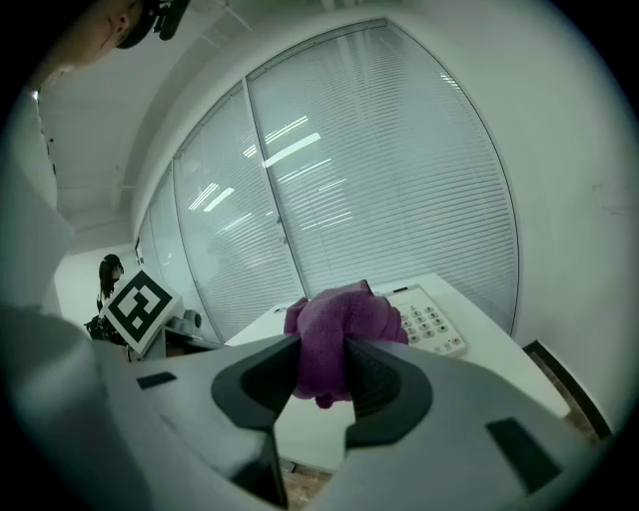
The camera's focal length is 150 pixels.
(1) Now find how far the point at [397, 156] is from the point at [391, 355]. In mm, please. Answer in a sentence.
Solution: In the real scene, the point at [391, 355] and the point at [397, 156] are separated by 690 millimetres, point to point.
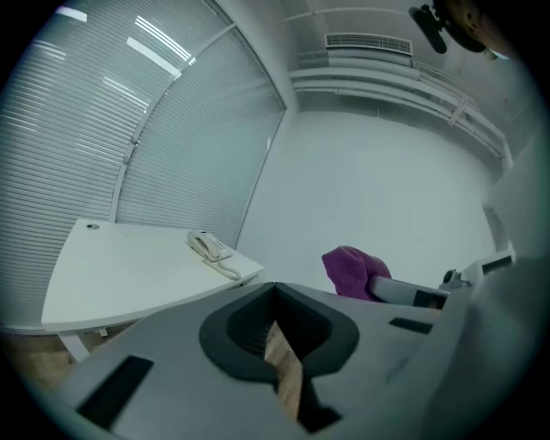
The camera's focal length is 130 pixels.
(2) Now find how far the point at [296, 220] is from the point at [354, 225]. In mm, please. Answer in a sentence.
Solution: In the real scene, the point at [354, 225] and the point at [296, 220] are separated by 551 millimetres, point to point.
